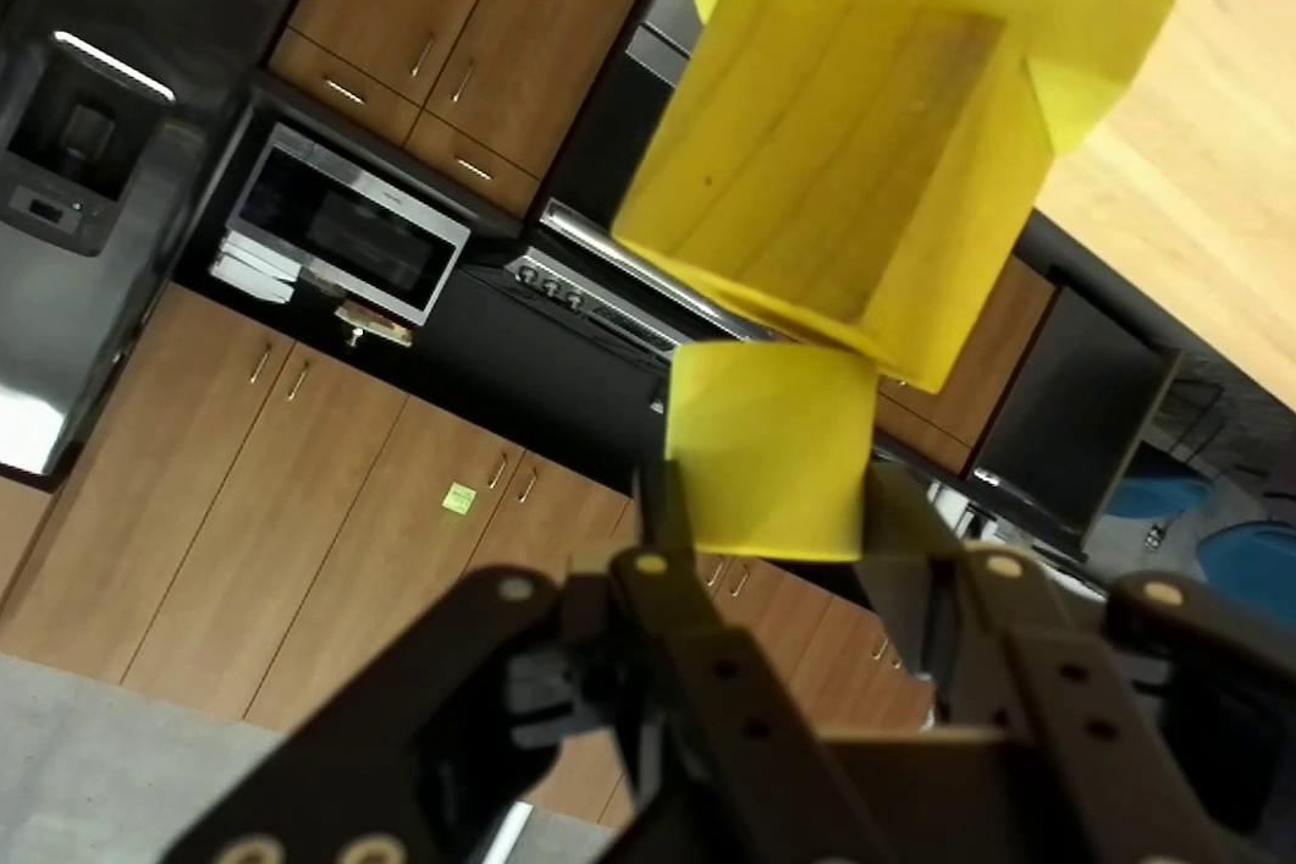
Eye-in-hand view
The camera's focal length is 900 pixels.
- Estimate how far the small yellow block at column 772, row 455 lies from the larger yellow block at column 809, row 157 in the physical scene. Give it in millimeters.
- approximately 49 millimeters
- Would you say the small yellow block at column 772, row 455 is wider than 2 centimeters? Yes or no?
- yes
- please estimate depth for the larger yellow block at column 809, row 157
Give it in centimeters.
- approximately 14.0 centimeters
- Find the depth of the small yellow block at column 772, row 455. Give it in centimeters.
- approximately 15.5 centimeters
